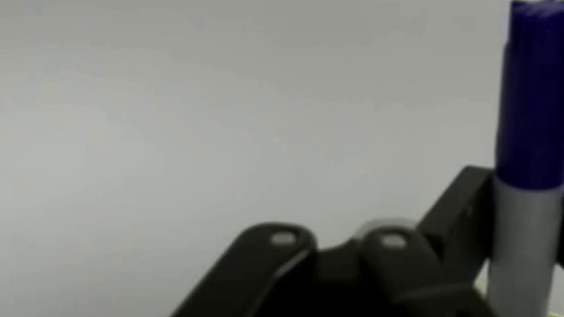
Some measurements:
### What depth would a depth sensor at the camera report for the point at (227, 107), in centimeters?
28.0 cm

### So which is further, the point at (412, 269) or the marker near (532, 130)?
the marker near (532, 130)

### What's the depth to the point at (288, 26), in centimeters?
28.8 cm

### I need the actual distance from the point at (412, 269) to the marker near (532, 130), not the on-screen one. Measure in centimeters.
4.3 cm

